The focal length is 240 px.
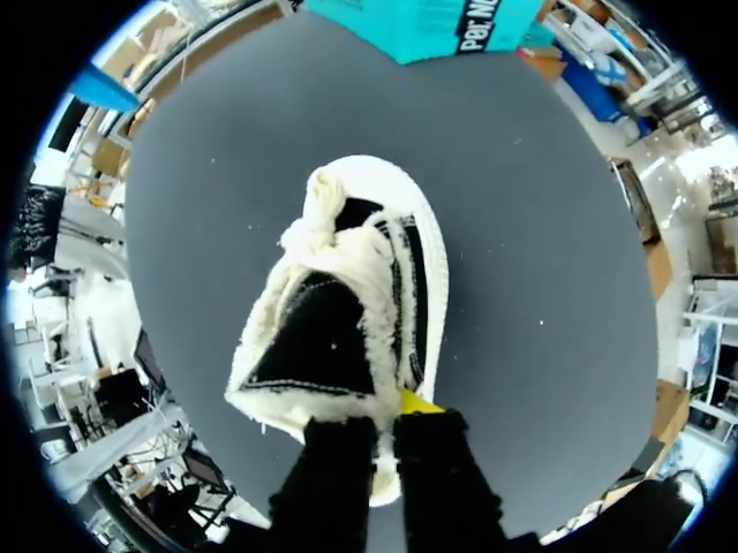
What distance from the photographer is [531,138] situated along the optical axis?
0.631 ft

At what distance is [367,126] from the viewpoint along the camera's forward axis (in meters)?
0.20

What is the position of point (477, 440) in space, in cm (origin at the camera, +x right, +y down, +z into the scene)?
(9.5, 15.0, 20.1)

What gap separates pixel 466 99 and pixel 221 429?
47.8 centimetres

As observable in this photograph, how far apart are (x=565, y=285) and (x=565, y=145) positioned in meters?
0.18

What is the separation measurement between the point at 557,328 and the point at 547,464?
191mm

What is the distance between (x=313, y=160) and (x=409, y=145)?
93 millimetres

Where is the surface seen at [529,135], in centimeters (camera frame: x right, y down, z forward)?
(16.4, -18.0, 19.2)

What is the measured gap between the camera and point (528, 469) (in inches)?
7.94

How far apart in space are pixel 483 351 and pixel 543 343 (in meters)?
0.07

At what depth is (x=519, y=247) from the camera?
196mm

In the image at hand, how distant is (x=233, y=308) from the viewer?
0.20 meters

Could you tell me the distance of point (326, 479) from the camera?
5.5cm

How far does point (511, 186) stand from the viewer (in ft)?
0.64

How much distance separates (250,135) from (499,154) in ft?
0.89

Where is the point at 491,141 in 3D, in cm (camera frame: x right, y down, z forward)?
(11.0, -15.7, 19.4)

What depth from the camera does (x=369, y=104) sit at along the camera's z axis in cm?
19.6

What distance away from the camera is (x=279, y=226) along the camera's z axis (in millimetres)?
201
